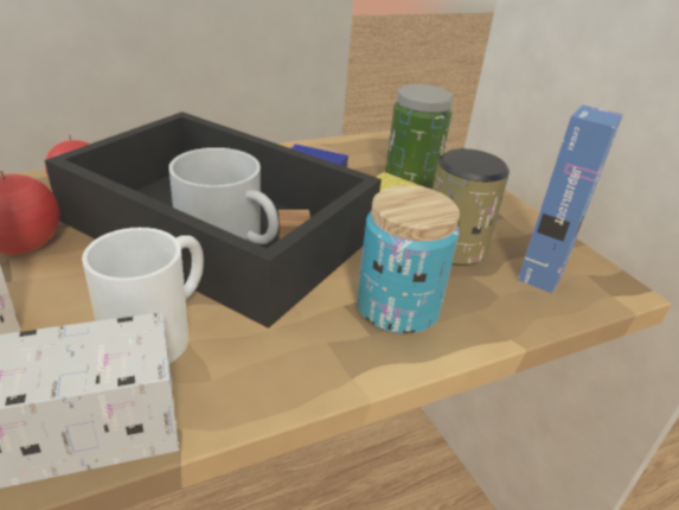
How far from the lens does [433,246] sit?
17.98 inches

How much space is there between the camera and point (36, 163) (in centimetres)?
98.5

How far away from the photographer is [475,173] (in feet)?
1.817

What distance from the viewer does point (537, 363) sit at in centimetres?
53.1

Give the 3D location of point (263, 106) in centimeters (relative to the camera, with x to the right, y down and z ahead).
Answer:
(-15.4, -30.2, 111.9)

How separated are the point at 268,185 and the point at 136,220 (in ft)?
0.621

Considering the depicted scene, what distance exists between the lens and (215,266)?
50.4 cm

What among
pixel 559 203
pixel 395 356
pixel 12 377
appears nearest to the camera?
pixel 12 377

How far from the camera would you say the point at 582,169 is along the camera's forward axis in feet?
1.676

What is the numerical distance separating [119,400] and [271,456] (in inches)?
5.21

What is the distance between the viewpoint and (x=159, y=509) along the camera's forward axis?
1.107m

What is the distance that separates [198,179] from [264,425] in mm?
306

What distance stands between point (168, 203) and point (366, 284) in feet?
0.984

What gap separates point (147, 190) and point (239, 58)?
0.462m

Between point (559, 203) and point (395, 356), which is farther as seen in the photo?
point (559, 203)

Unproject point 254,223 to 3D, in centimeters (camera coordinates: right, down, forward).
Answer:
(-9.1, -3.3, 58.6)

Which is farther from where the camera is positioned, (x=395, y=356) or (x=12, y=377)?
(x=395, y=356)

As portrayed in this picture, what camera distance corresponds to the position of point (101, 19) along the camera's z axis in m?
0.909

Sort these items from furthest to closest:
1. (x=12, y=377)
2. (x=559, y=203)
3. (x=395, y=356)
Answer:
(x=559, y=203)
(x=395, y=356)
(x=12, y=377)

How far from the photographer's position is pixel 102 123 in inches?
39.34

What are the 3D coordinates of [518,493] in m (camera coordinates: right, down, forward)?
(0.350, 0.468, 1.094)

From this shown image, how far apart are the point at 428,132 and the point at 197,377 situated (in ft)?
1.335
